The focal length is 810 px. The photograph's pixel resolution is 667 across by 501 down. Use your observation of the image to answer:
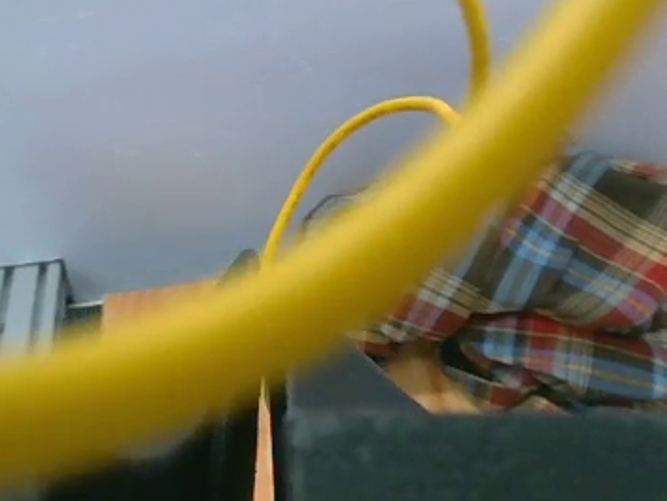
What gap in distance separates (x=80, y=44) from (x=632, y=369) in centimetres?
45.5

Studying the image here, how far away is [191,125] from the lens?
654 millimetres

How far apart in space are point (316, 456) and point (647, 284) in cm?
56.5

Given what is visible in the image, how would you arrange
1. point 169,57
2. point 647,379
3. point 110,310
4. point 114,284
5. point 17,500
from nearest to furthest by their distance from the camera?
point 17,500
point 647,379
point 169,57
point 110,310
point 114,284

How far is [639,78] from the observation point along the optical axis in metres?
0.708

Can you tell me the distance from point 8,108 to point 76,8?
102 mm

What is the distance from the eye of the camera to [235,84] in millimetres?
637

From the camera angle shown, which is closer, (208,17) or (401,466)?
(401,466)

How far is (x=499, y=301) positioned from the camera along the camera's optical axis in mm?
565

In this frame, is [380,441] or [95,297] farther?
[95,297]

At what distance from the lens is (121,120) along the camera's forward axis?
63.9 cm

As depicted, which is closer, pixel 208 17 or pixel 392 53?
pixel 208 17

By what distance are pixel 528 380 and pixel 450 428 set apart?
564 mm

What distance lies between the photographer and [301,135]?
0.680 metres

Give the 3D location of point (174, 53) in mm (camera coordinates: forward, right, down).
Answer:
(610, -122, -151)

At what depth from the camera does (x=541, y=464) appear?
0.034 metres

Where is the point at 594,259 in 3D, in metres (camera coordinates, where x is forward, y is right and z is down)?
(0.574, 0.180, 0.005)

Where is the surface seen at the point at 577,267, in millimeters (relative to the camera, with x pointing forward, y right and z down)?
(570, 168, 11)

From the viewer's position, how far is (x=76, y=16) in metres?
0.574

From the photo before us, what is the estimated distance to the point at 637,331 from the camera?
0.577m

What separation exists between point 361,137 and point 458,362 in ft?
0.681

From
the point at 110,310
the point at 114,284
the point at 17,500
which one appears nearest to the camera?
the point at 17,500
